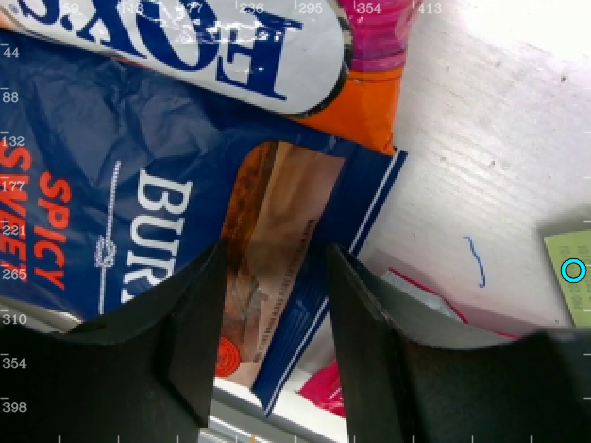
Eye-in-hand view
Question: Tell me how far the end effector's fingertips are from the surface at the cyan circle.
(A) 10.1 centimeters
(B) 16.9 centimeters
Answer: A

